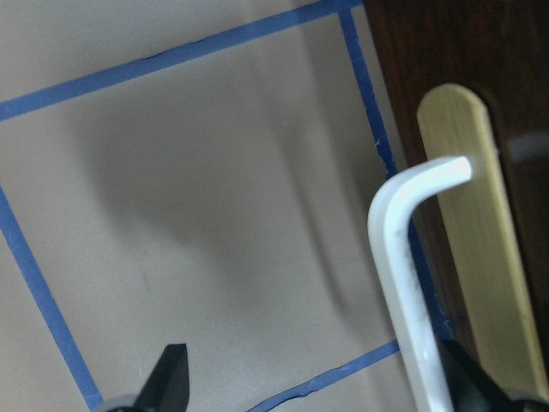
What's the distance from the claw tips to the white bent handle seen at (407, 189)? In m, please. About 0.075 m.
